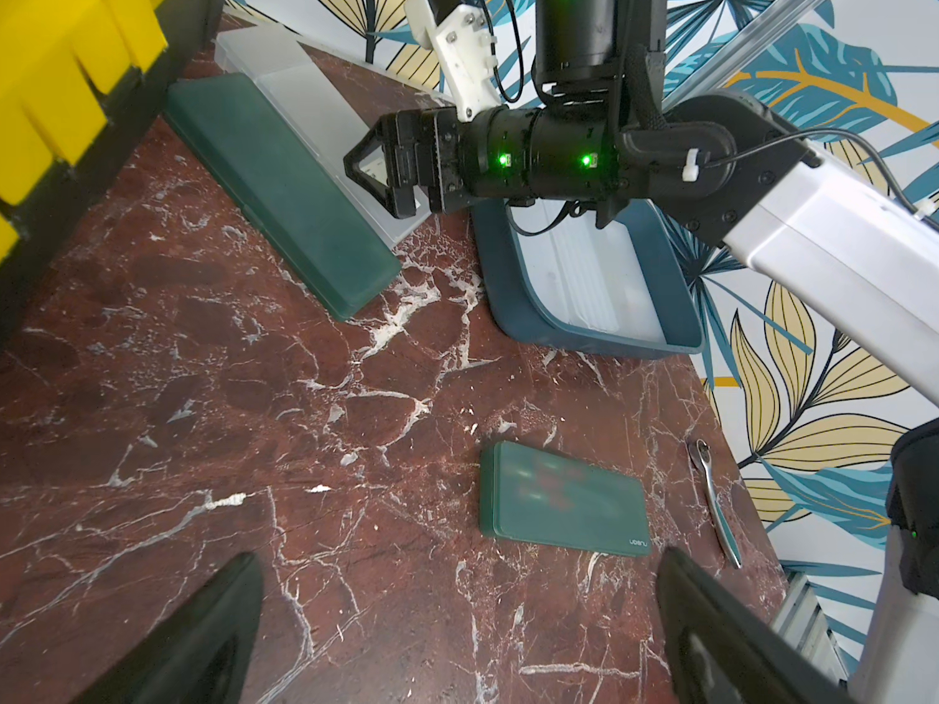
Should the hand be moved left or right to match up with the green case at (220, 114)? Return JSON. Answer: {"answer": "left"}
in gripper frame, up/down to the green case at (220, 114), in meters? Return JSON. Count down as positive. Answer: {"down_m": -0.080}
If we only count the gripper's forward direction, how far is the green case at (220, 114) from the fingertips, in meters? Return JSON. Answer: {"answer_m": 0.282}
